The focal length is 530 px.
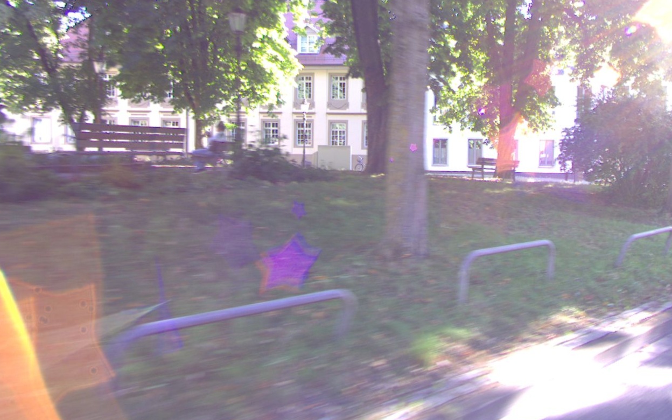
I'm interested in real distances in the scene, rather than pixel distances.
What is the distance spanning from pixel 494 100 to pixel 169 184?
778 inches

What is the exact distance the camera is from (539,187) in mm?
15232

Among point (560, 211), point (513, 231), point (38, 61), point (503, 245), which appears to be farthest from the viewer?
point (38, 61)

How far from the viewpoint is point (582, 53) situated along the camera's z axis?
77.8ft

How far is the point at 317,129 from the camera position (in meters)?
39.4

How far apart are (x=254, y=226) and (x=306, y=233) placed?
2.01ft

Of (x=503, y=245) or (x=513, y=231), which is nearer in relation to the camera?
(x=503, y=245)

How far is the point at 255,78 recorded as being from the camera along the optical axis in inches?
1027

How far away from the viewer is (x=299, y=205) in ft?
25.5

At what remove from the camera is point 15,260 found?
15.3ft

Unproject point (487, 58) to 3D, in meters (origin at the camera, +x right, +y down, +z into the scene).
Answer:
(7.14, -6.85, 24.33)

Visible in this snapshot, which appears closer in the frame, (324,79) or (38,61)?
(38,61)

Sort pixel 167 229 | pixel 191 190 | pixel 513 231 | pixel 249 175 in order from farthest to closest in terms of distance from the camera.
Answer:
1. pixel 249 175
2. pixel 513 231
3. pixel 191 190
4. pixel 167 229

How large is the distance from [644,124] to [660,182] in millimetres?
1927

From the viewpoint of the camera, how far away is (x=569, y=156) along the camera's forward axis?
46.4 ft

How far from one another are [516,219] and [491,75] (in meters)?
16.0

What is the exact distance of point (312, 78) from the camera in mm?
39335

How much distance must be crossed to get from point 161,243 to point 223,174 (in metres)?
4.12

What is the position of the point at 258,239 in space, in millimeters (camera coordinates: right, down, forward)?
(-840, 307, 5983)

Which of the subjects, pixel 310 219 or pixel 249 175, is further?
pixel 249 175

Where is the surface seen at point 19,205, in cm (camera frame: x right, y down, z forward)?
(-344, -6, 602)

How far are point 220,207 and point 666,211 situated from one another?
963 cm

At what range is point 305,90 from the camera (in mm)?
39519
